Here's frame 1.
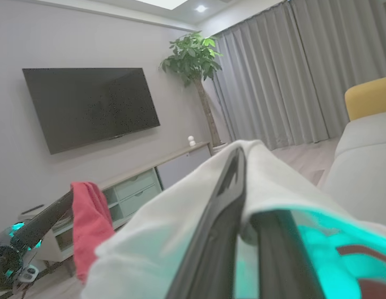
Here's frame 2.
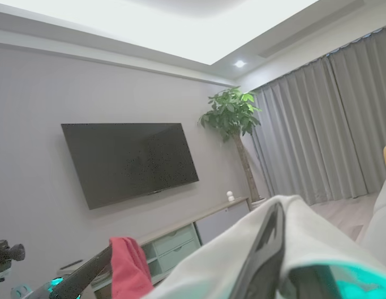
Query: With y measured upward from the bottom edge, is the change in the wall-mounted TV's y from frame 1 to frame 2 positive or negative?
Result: Negative
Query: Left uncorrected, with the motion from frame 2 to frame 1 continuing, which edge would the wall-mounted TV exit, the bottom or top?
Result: Top
